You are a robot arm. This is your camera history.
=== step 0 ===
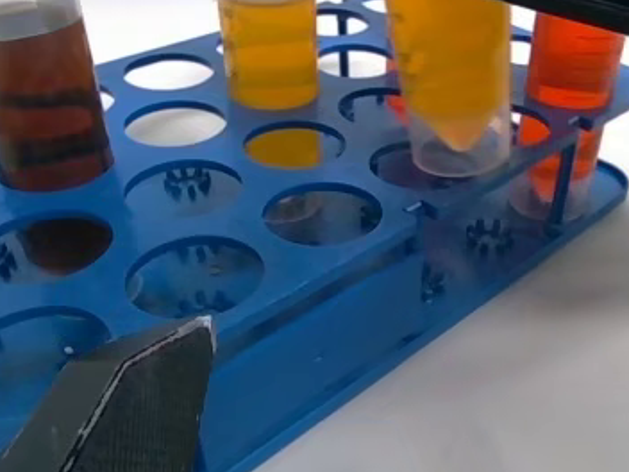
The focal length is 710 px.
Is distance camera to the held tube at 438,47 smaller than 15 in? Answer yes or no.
yes
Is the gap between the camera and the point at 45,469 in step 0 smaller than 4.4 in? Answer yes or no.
yes
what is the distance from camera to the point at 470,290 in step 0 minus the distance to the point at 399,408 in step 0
1.2 in
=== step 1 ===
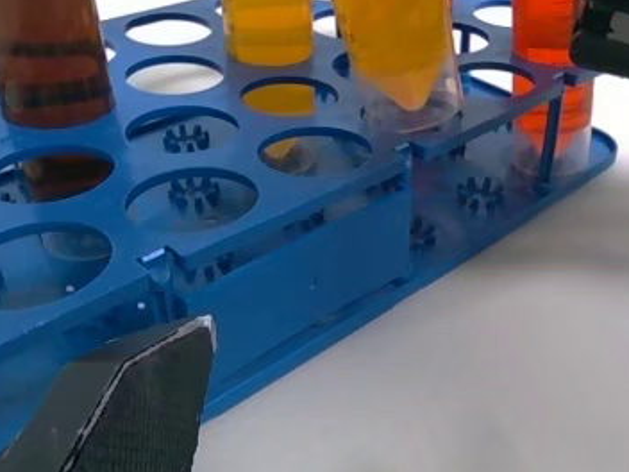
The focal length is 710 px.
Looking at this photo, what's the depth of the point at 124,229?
5.8 in
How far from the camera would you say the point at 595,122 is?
10.8 in
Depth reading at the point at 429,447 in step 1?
6.0 in
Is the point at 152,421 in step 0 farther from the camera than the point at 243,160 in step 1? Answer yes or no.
no
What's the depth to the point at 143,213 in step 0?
6.6 in
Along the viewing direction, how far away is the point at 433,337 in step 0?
7.5 in
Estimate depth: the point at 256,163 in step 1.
6.7 in
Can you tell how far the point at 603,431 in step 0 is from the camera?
6.3 in
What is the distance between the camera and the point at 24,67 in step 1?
7.0 in
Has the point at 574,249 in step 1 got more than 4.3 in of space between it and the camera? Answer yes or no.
yes
